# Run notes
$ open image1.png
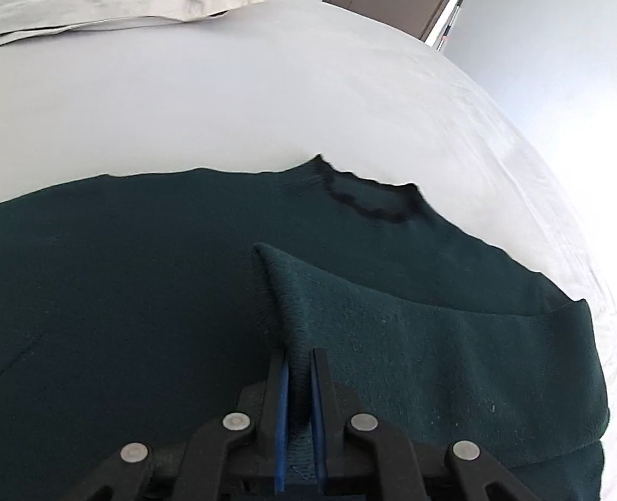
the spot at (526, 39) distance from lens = 139.7 cm
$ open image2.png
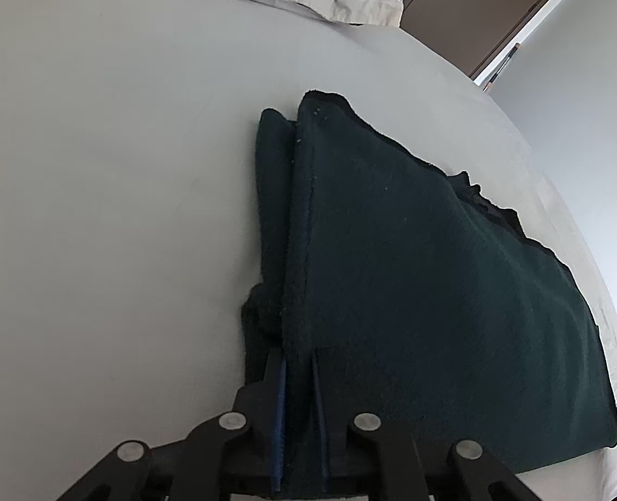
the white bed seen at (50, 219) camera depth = 11.5 cm
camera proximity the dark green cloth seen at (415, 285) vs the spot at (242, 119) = the dark green cloth seen at (415, 285)
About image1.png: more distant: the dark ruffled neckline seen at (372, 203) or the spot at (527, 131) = the spot at (527, 131)
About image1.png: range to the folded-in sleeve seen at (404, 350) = 18.1 cm
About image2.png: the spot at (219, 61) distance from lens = 26.0 cm
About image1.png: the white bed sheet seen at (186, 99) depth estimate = 30.0 cm
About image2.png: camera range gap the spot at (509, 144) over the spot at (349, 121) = 50.6 cm
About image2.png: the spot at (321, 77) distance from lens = 34.0 cm
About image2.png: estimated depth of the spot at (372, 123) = 32.6 cm
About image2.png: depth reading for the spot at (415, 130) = 38.5 cm
